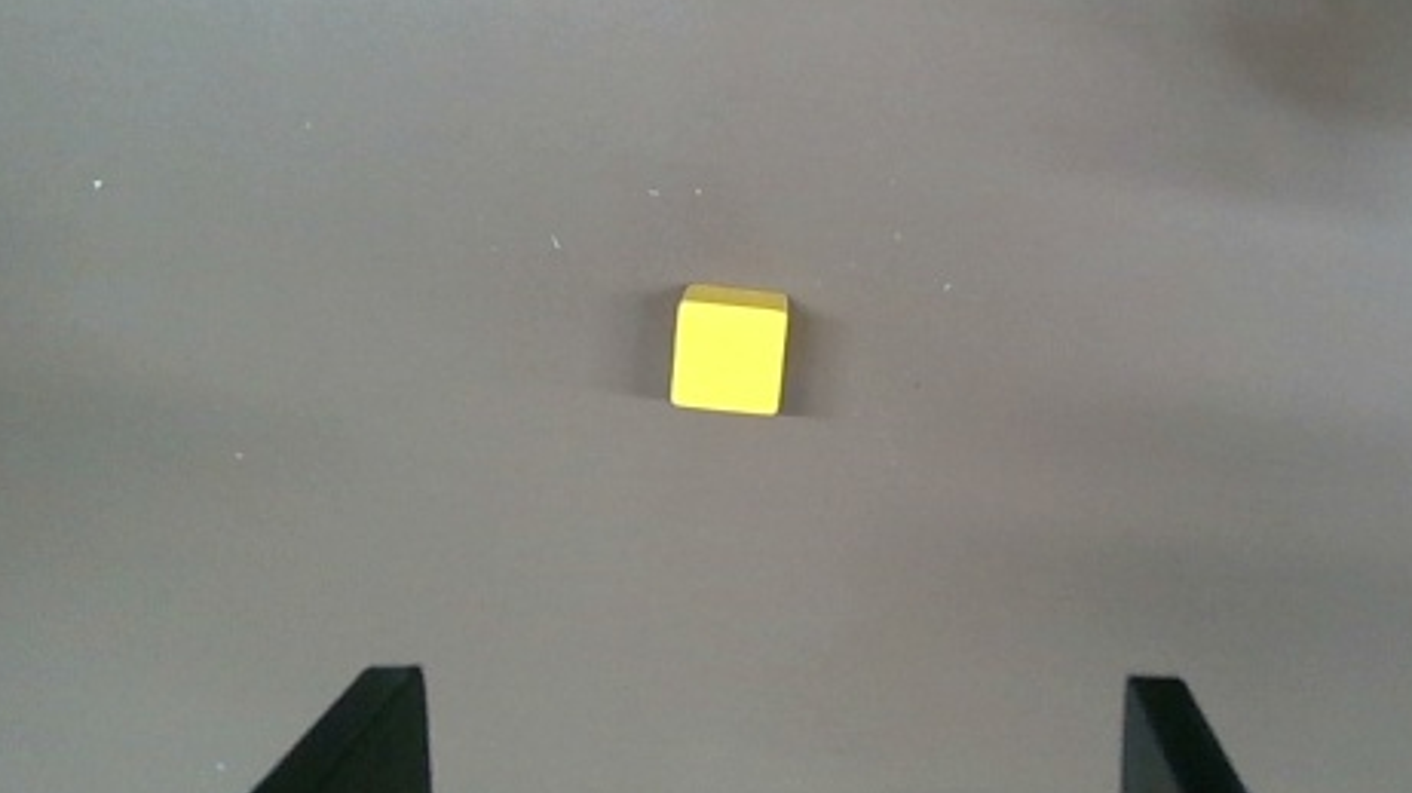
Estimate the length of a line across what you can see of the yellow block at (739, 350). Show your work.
Physical span ≈ 4.7 cm
Opposite edges: (675, 344), (781, 354)
Span in the image = sqrt((781 - 675)^2 + (354 - 344)^2) = 106 px
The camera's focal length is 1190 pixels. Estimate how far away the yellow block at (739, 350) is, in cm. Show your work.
Depth = focal length * physical span / span in the image = 1190 * 4.7 / 106 = 52.8 cm
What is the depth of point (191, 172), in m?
0.567
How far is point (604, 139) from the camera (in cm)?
57.2
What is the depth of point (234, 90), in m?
0.561
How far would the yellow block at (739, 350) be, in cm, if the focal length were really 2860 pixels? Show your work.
Depth = focal length * physical span / span in the image = 2860 * 4.7 / 106 = 126.8 cm
